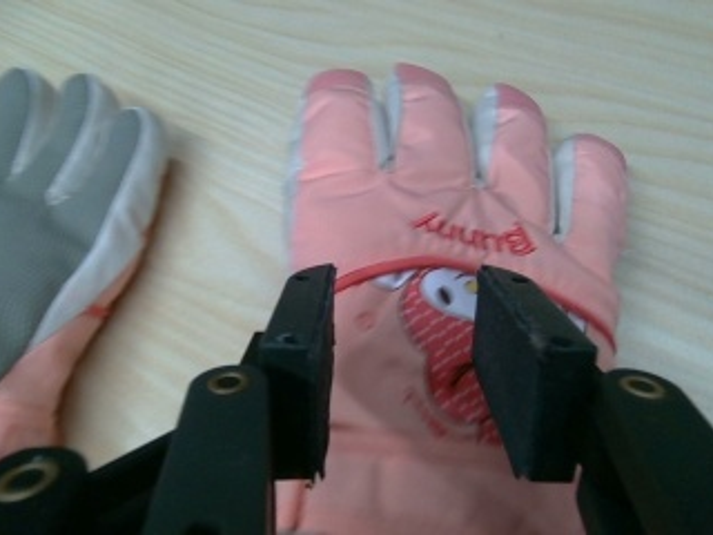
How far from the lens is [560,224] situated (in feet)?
0.473

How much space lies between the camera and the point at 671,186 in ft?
0.557

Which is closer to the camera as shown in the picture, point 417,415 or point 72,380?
point 417,415

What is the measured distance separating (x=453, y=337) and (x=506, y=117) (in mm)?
90

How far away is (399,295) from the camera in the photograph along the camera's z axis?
0.126 metres

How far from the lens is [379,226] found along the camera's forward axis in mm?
139

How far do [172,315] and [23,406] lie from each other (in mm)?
54

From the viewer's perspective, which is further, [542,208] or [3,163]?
[3,163]

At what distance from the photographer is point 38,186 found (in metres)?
0.184

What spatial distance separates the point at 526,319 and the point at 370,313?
0.173 feet

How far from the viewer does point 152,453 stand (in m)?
0.065

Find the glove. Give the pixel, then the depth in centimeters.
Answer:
(453, 224), 13.7 centimeters

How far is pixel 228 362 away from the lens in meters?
0.171

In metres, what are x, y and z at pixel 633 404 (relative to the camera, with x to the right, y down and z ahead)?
(0.036, 0.018, 0.062)

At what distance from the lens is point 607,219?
0.455 ft

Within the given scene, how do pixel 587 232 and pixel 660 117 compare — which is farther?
pixel 660 117

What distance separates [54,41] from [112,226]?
0.169m

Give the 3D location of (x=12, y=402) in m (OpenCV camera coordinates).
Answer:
(-0.106, 0.042, 0.148)
